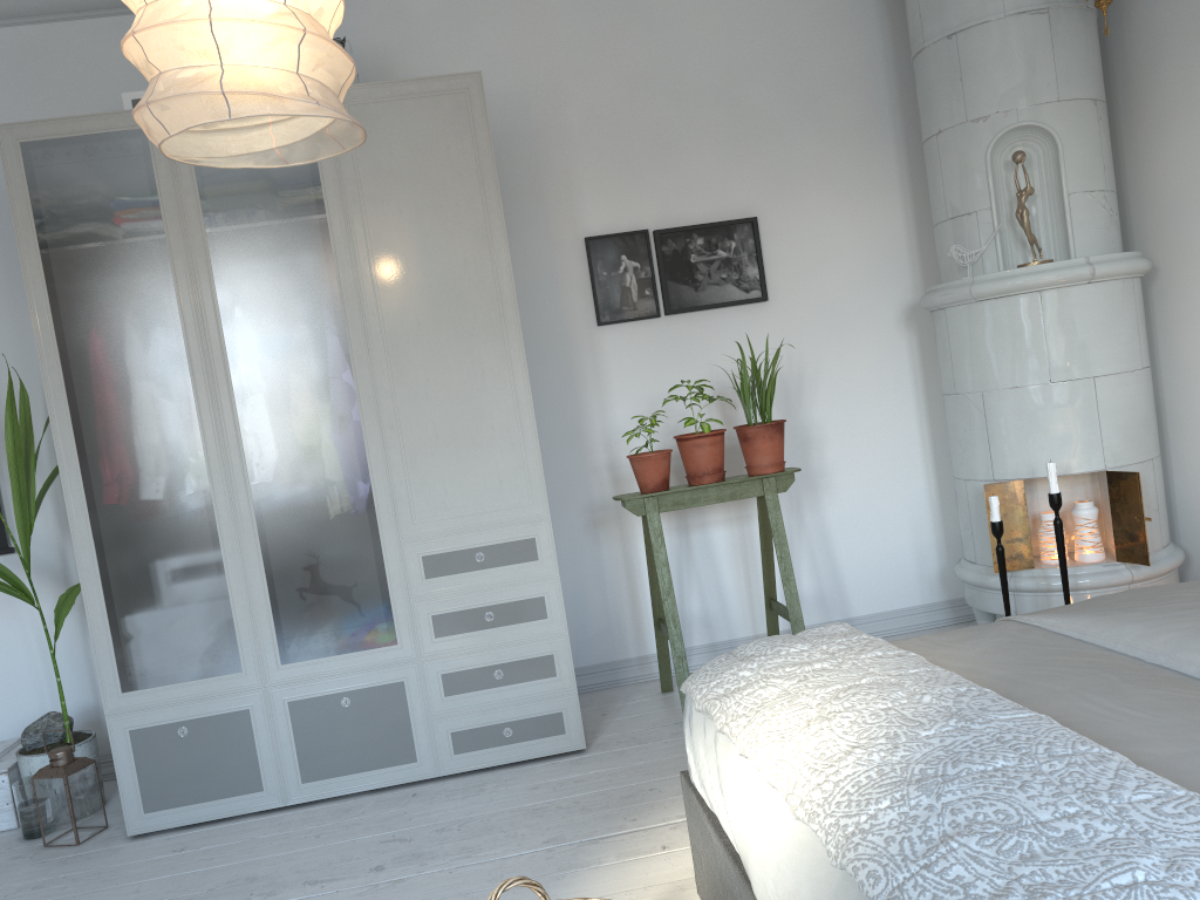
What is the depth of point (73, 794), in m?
3.212
